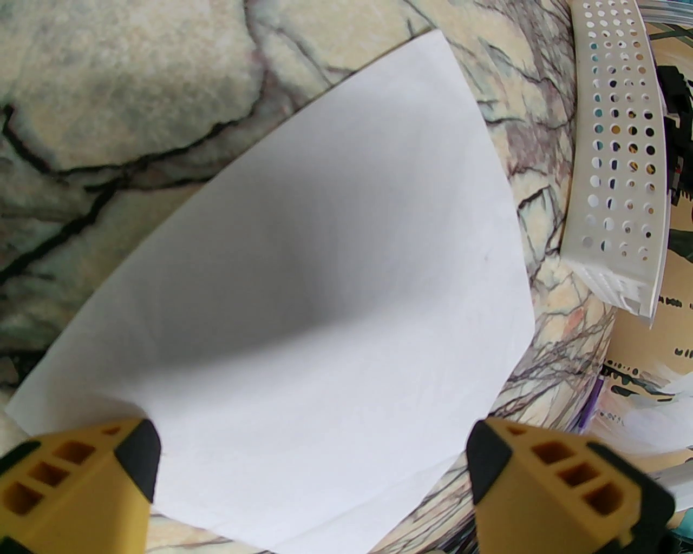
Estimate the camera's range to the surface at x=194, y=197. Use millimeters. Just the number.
88

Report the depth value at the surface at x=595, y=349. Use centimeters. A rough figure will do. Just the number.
37

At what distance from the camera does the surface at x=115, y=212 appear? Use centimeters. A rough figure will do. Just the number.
8

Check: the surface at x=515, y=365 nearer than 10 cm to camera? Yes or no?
No

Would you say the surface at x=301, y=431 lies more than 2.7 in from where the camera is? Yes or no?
Yes

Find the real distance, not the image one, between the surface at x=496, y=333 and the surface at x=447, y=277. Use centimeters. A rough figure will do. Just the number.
6

